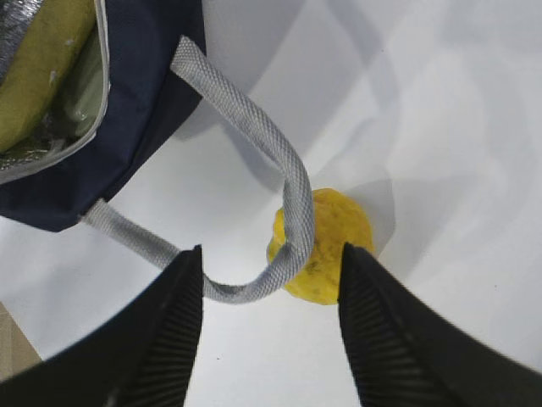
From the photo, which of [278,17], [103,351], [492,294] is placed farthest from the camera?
[278,17]

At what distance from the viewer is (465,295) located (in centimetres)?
27.4

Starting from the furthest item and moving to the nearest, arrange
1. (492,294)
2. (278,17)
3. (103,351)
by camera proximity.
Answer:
1. (278,17)
2. (492,294)
3. (103,351)

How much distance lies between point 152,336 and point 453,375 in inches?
1.99

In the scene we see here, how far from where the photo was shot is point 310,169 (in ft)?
1.087

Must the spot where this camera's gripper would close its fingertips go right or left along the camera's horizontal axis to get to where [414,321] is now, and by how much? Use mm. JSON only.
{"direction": "right", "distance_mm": 28}

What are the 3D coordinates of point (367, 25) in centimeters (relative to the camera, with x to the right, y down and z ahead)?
(7.4, -12.8, 32.9)

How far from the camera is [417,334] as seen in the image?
7.6 centimetres

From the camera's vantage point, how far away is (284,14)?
0.362 m

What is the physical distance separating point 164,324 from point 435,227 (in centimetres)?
24.4

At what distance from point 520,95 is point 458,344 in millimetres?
259

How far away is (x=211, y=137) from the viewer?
0.378 meters

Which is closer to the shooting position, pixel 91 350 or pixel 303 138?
pixel 91 350

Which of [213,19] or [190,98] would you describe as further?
[213,19]

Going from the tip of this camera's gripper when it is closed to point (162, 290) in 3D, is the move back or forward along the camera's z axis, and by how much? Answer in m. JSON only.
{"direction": "back", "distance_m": 0.029}

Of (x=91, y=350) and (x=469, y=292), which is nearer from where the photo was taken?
(x=91, y=350)

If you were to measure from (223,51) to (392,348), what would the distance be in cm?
35.1

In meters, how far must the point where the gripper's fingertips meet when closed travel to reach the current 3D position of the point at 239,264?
0.227

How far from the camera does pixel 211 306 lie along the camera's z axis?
0.344 m

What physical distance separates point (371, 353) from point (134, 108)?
0.788ft

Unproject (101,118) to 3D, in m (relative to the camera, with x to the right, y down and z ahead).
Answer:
(-0.124, -0.050, 0.302)

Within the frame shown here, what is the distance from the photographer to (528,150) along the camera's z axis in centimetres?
27.0

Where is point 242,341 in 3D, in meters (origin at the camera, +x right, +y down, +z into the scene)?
(-0.024, 0.121, 0.328)

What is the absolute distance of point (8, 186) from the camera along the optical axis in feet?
0.949

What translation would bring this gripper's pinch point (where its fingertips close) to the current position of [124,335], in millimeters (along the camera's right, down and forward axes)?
(-26, 1, -45)

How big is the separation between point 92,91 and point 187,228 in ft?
0.464

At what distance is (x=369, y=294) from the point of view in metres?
0.092
